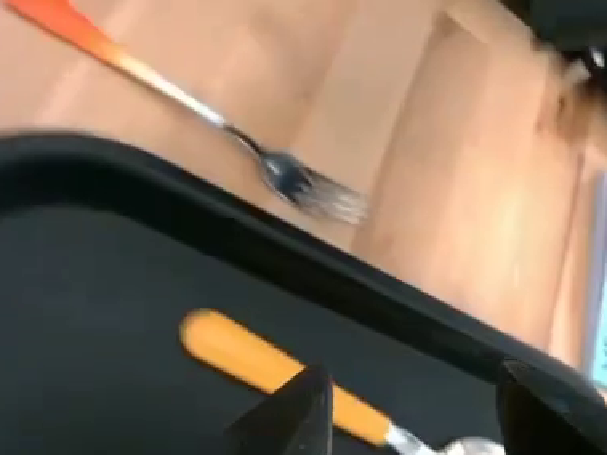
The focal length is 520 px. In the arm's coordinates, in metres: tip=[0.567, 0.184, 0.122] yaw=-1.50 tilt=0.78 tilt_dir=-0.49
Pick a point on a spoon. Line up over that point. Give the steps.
Spoon: at (343, 420)
Going straight down, the gripper lands at: (260, 407)
Gap right in the image: about 0.035 m
Gap up in the image: about -0.004 m
Image right, in the arm's axes = (cos(yaw), sin(yaw)) = (cos(-1.50), sin(-1.50)) = (0.071, -0.997)
Image up, in the arm's axes = (-sin(yaw), cos(yaw)) = (0.997, 0.071)
Move = gap right * image right + gap up * image up = 0.035 * (0.071, -0.997) + (-0.004) * (0.997, 0.071) = (-0.002, -0.035) m
Target = tip + move = (0.567, 0.184) + (-0.002, -0.035) = (0.565, 0.149) m
Distance to move = sqrt((-0.002)^2 + (-0.035)^2) = 0.035 m
Lined up before moving (within 0.02 m)? 0.035 >= 0.02, so no
